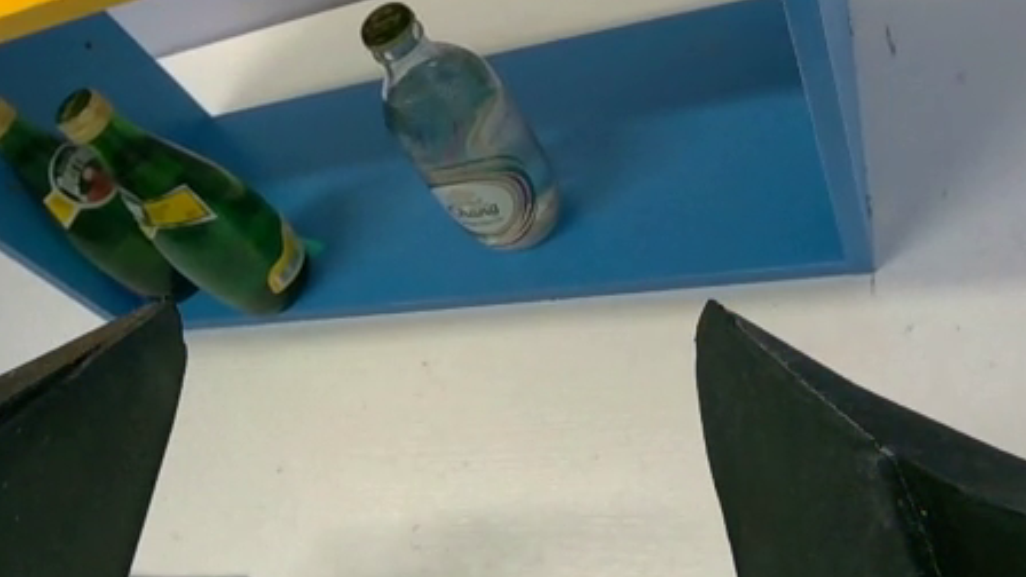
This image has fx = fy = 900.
1. Tell me the actual length of the dark green bottle at (216, 232). Answer in millimeters. No need to be exact. Don't use digits.
one hundred eighty-five millimetres
2. Give me the depth of the dark green bottle at (216, 232). Answer in millimeters. No need to be exact. Don't use digits.
five hundred twenty-five millimetres
3. Judging by the image, how wide do you think the dark green bottle at (216, 232) is? Answer in millimeters. No need to be exact. Don't use digits.
fifty-two millimetres
